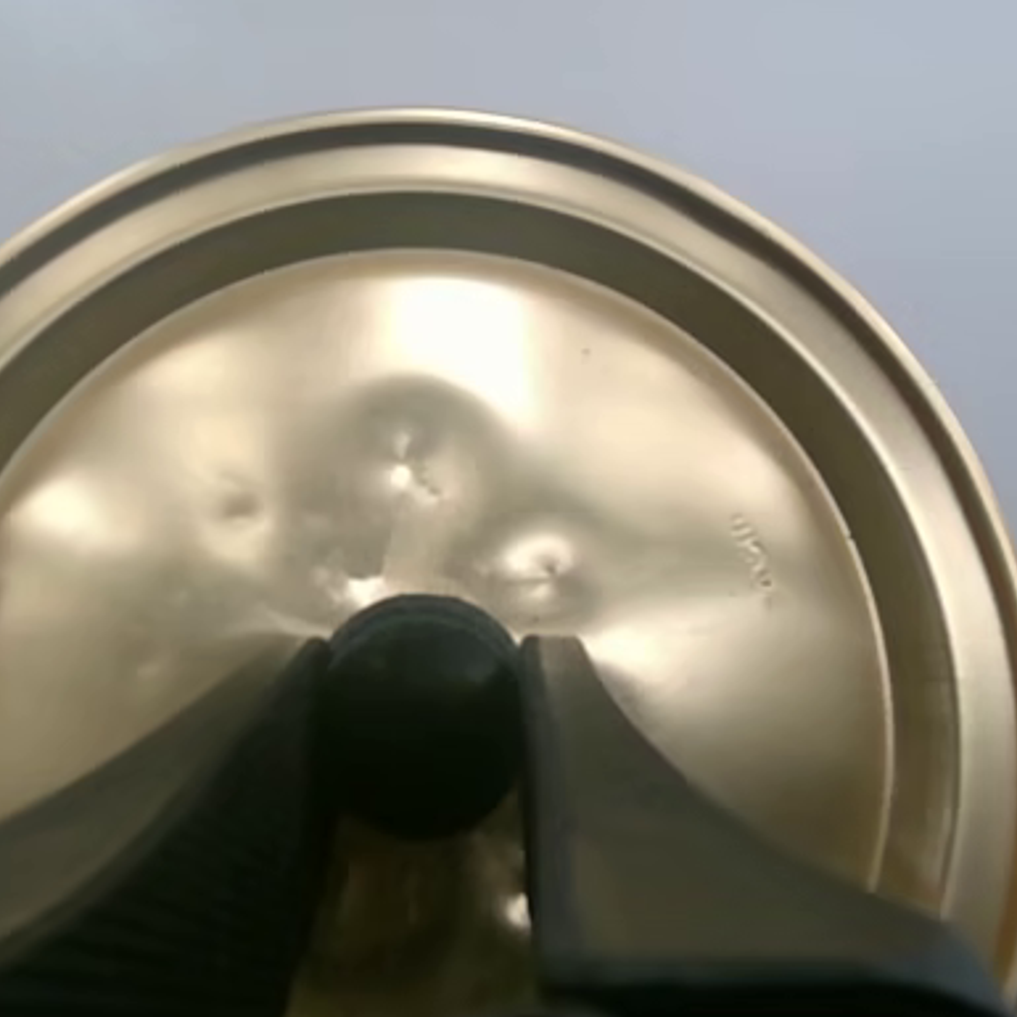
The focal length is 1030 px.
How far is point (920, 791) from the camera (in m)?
0.138
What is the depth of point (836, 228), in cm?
41.6
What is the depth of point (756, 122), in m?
0.415
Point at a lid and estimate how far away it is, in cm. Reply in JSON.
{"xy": [315, 368], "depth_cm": 14.9}
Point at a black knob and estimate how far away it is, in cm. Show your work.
Position in the image: (421, 685)
Opposite edges: (422, 595), (422, 838)
Size in pixels = 838 - 595 = 243 px
Actual size ≈ 2.9 cm
Distance from the camera = focal length · actual size / size in pixels = 1030 · 2.9 / 243 = 12.3 cm
